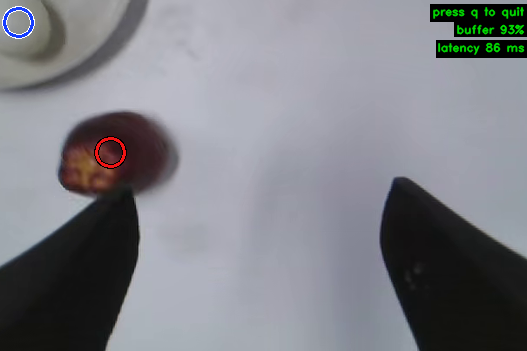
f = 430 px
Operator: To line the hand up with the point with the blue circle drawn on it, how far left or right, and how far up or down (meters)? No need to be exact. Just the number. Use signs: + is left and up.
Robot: [0.18, 0.01]
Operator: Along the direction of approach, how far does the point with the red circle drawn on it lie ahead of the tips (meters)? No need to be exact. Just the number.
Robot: 0.16
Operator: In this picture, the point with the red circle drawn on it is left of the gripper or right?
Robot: left
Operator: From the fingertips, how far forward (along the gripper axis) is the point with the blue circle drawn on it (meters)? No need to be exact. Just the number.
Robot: 0.24
